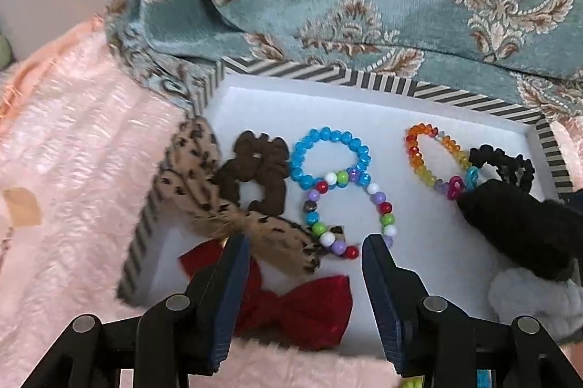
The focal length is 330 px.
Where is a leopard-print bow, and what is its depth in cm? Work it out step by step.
Position in the image: (277, 241)
Opposite edges: (171, 145), (292, 274)
Span in the image = sqrt((292 - 171)^2 + (274 - 145)^2) = 177 px
Real span ≈ 11.6 cm
Depth = focal length * real span / span in the image = 330 * 11.6 / 177 = 21.6 cm
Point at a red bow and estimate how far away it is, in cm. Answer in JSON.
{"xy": [312, 314], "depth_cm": 17.5}
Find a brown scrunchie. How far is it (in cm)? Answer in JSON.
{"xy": [268, 170], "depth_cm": 23.4}
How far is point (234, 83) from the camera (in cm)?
30.2
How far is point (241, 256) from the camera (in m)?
0.10
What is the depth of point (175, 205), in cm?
19.6
